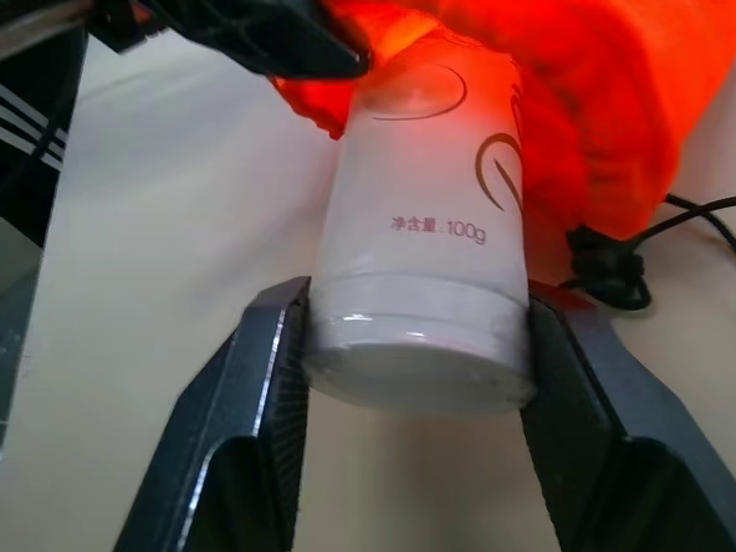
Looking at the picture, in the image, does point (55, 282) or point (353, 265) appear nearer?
point (353, 265)

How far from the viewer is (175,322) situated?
16.4cm

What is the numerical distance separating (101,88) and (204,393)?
0.293 metres

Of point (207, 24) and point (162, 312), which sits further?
point (162, 312)

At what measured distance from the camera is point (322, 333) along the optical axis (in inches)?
3.07

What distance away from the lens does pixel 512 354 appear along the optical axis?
76 millimetres

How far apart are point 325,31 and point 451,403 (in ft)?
0.248

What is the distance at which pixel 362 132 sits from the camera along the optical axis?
0.348 ft

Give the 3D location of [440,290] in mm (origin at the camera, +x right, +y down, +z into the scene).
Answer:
(11, 2, 77)

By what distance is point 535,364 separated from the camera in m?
0.079

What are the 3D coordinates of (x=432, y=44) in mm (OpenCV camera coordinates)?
(15, -53, 111)

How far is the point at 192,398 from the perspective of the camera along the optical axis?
6.4cm

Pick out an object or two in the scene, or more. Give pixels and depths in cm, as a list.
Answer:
- tube [424, 248]: 8.1 cm

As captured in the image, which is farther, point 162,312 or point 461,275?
point 162,312

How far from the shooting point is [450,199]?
0.087 meters

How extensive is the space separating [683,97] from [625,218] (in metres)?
0.028

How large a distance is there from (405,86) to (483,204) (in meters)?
0.035

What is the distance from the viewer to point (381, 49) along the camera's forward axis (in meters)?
0.104
